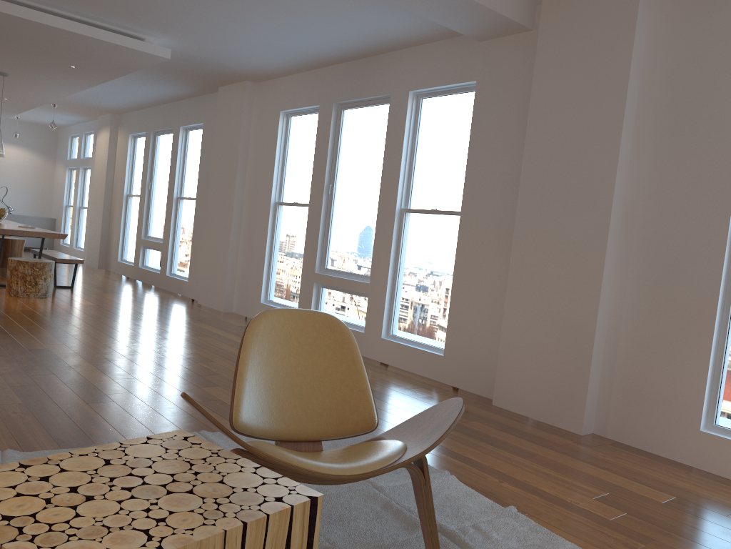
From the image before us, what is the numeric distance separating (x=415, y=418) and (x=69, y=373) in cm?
265

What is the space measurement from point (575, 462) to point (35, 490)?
283 cm

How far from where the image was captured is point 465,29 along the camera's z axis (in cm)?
458

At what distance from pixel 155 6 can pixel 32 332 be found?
2.80 meters

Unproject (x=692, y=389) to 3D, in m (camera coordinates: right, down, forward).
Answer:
(1.82, 0.64, 3.51)

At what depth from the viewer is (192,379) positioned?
418 cm

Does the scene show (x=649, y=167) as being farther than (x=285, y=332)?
Yes

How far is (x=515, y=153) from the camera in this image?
4.51m

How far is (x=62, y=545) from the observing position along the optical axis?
38.9 inches

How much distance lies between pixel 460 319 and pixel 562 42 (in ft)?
6.77

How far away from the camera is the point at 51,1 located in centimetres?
524

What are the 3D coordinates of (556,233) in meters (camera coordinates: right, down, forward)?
(1.23, -0.26, 4.08)

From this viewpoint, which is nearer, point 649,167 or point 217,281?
point 649,167

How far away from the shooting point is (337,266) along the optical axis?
243 inches

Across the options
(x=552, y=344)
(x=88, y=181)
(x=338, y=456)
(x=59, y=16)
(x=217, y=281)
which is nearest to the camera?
(x=338, y=456)

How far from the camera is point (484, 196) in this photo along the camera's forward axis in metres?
4.71

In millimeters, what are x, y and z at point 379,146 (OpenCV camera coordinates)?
(127, -1168, 5773)

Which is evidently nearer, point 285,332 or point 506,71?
point 285,332

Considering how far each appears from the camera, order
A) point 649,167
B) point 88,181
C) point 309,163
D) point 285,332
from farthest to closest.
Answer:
point 88,181
point 309,163
point 649,167
point 285,332

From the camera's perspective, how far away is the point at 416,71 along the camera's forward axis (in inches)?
210

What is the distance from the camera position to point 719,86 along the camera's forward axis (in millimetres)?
3478

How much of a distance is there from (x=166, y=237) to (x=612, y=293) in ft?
22.6

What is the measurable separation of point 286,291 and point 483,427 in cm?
349
